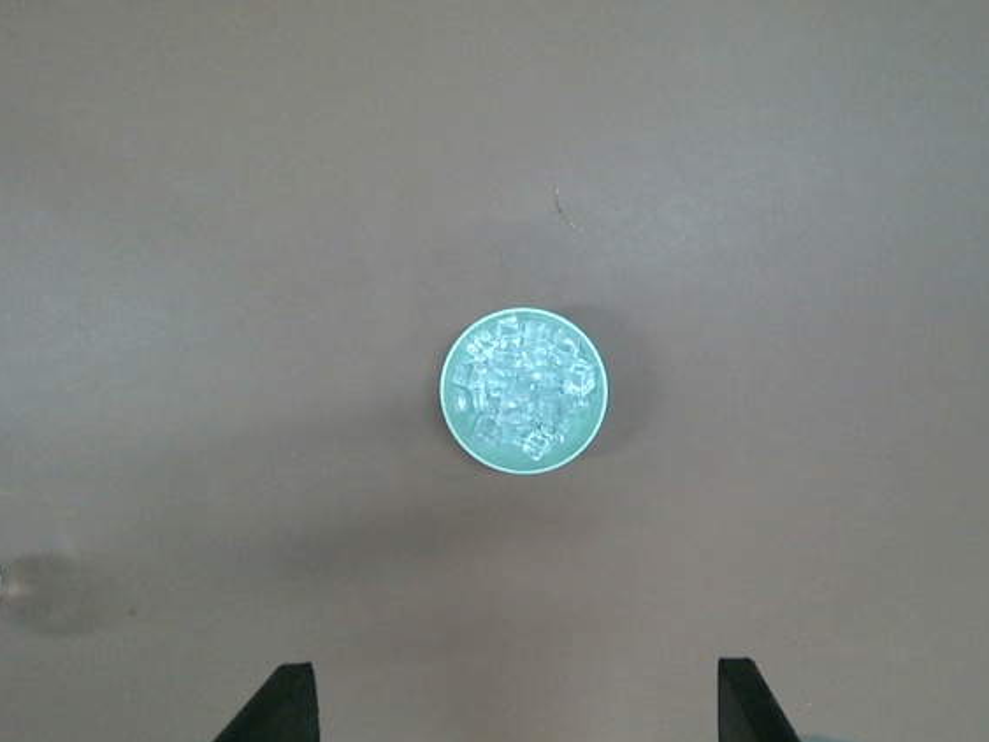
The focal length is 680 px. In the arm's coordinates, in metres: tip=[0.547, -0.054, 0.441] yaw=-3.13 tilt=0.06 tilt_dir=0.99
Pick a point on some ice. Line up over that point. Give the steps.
Ice: pixel (526, 389)
Spot straight below the gripper: (561, 414)
Gap right in the picture ~ -0.030 m
Gap up in the picture ~ 0.020 m
Picture right, in the arm's axes = (cos(yaw), sin(yaw)) = (cos(-3.13), sin(-3.13)) = (-1.000, -0.012)
Picture up, in the arm's axes = (-sin(yaw), cos(yaw)) = (0.012, -1.000)
Move = gap right * picture right + gap up * picture up = -0.030 * (-1.000, -0.012) + 0.020 * (0.012, -1.000) = (0.030, -0.020) m
New position = tip + move = (0.547, -0.054) + (0.030, -0.020) = (0.577, -0.074) m
Distance to move = sqrt(0.030**2 + (-0.020)**2) = 0.036 m
Lined up before moving (within 0.02 m)? 0.036 >= 0.02, so no
